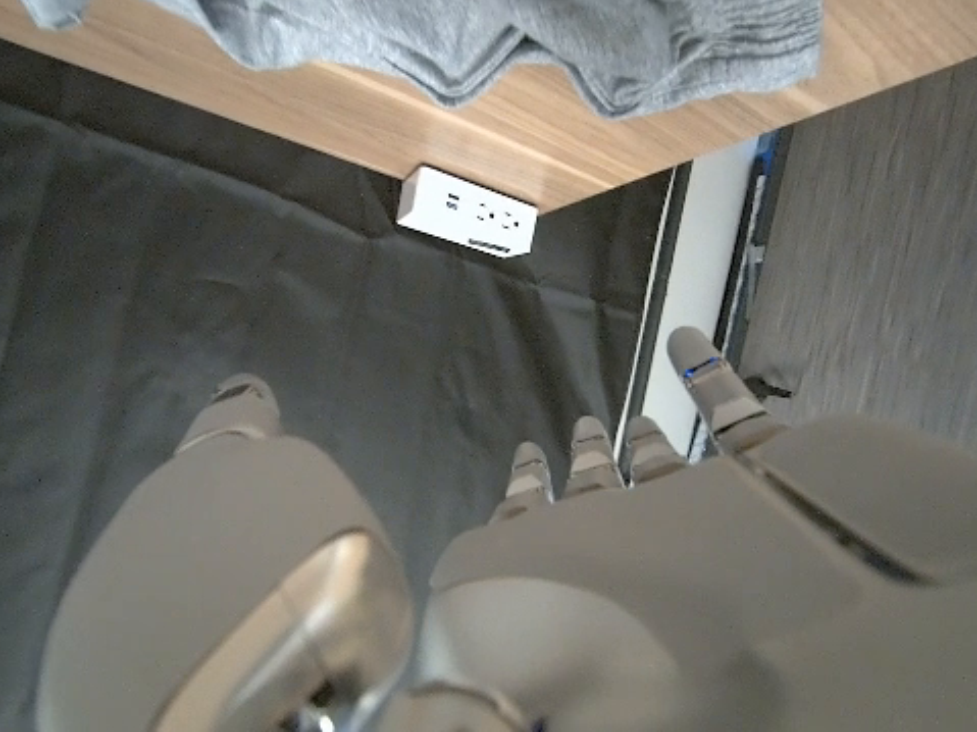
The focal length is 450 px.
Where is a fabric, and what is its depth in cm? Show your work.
Position in the image: (655, 51)
Endpoints: (235, 58), (816, 58)
Span in pixels = 816 - 235 = 581 px
Physical span ≈ 26.1 cm
Distance = focal length · physical span / span in pixels = 450 · 26.1 / 581 = 20.2 cm
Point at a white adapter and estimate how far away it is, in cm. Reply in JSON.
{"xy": [451, 208], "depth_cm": 46.8}
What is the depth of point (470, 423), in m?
0.56
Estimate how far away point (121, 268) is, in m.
0.43
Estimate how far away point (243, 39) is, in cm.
21.6
